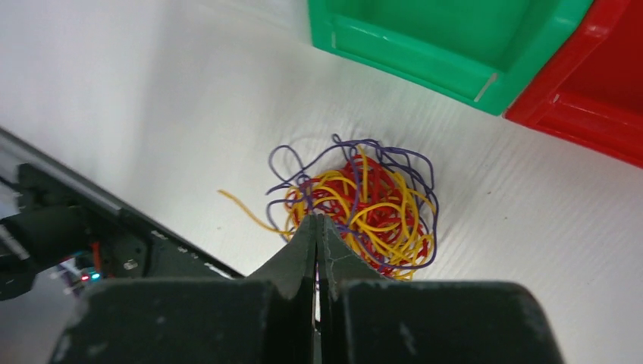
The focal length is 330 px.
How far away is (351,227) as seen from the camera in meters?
0.217

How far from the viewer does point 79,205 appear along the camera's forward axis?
357 millimetres

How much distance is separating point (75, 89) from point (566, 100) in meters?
0.409

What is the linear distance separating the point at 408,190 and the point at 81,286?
42.2cm

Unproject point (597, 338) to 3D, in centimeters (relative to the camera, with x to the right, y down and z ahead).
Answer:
(19.0, 10.6, 22.3)

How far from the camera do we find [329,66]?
0.238m

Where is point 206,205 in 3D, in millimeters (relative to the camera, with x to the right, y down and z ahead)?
(-107, 21, 309)

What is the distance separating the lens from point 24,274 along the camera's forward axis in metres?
0.289

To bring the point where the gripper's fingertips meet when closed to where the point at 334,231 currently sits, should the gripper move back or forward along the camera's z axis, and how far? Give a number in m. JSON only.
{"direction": "back", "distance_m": 0.032}

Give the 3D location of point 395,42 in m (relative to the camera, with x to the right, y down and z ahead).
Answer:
(0.041, -0.077, 0.179)

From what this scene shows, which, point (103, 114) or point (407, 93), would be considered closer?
point (407, 93)

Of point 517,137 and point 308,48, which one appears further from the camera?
point 308,48

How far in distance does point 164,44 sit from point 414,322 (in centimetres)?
31.7

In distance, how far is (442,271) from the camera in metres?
0.248

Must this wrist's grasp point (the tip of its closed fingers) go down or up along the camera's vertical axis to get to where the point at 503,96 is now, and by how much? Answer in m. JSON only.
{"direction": "up", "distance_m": 0.062}

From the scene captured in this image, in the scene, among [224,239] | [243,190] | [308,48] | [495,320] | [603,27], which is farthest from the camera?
[224,239]

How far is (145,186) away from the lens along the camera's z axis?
331 millimetres

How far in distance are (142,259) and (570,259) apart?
38.0 cm

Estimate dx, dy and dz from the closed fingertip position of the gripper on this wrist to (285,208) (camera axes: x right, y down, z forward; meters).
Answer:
(-0.027, 0.004, 0.128)

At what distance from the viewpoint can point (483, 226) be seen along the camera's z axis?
0.230 metres

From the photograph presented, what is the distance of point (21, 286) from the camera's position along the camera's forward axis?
11.58 inches

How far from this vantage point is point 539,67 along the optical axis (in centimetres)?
14.5

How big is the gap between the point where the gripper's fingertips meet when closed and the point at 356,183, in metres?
0.078

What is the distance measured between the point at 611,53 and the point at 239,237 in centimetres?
29.4

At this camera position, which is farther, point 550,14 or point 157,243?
point 157,243

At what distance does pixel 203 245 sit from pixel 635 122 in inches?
12.85

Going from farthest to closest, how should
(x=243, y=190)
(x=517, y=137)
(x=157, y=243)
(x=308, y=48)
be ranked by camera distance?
(x=157, y=243)
(x=243, y=190)
(x=308, y=48)
(x=517, y=137)
